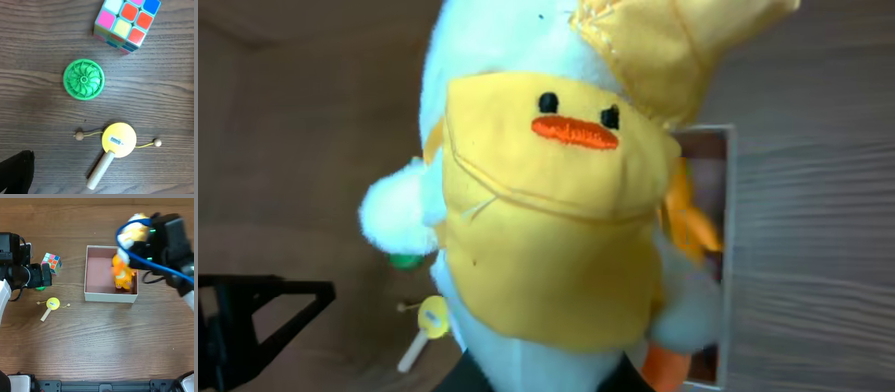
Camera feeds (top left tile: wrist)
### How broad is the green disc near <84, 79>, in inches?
2.0

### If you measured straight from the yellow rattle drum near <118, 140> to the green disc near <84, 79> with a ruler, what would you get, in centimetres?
9.8

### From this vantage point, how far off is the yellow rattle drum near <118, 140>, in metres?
0.247

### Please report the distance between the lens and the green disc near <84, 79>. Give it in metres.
0.216

